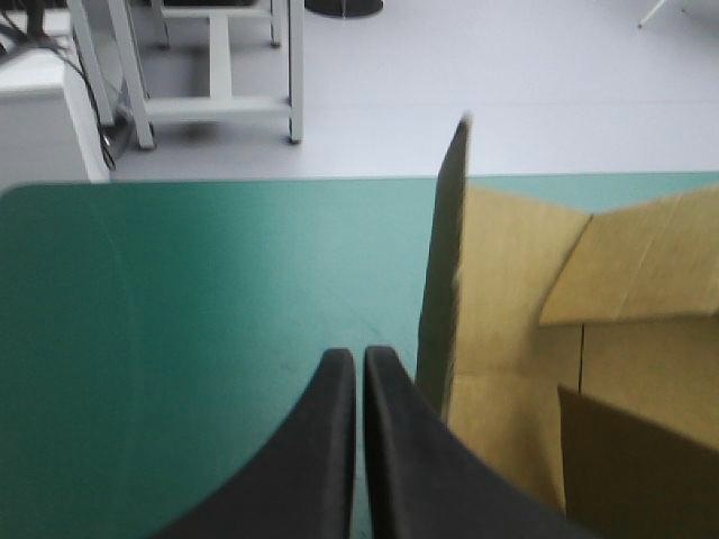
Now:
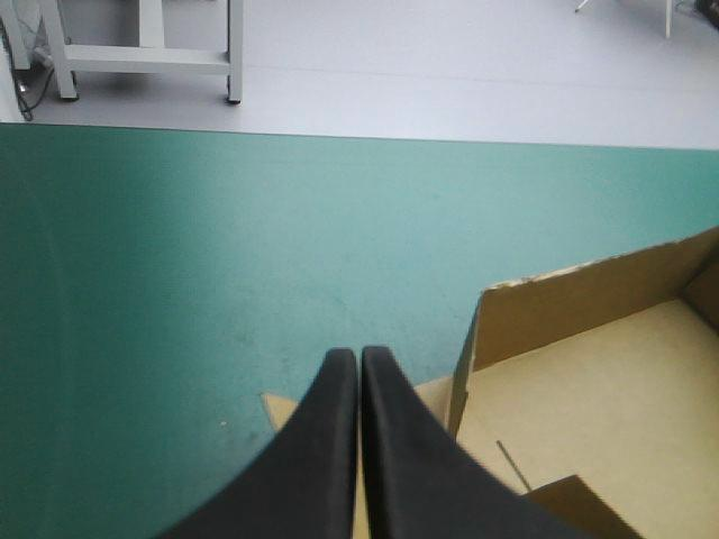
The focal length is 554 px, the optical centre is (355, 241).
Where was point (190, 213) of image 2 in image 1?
[244, 254]
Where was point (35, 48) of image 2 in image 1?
[118, 105]
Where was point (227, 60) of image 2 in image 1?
[289, 103]
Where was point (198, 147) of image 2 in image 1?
[252, 193]
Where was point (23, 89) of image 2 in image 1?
[107, 142]
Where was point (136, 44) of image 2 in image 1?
[207, 94]
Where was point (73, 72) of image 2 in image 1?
[151, 124]
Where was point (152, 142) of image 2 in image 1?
[212, 190]
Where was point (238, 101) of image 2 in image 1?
[300, 141]
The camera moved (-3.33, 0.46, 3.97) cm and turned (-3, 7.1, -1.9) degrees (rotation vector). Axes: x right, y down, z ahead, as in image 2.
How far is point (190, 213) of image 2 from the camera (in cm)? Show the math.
Match in image 1: (244, 254)
Lens distortion: small
Corrected for the turn = (244, 254) rotated by (3, -7.1, 1.9) degrees = (170, 220)
Shift in x = 170 - 190 = -20 px
Pixels from centre = 170 - 355 = -185 px
Depth = (focal length * move right - pixels from centre * move ahead) / shift = (554 * (-3.33) - (-185) * 3.97) / (-20) = (-1844.82 - (-734.45)) / (-20) = -1110.37 / (-20) = 55.5 cm
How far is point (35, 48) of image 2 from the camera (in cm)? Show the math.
Match in image 1: (118, 105)
Lens distortion: small
Corrected for the turn = (118, 105) rotated by (3, -7.1, 1.9) degrees = (33, 54)
Shift in y = 54 - 48 = 6 px, too small to triangulate
Estimated depth: about 200.1 cm
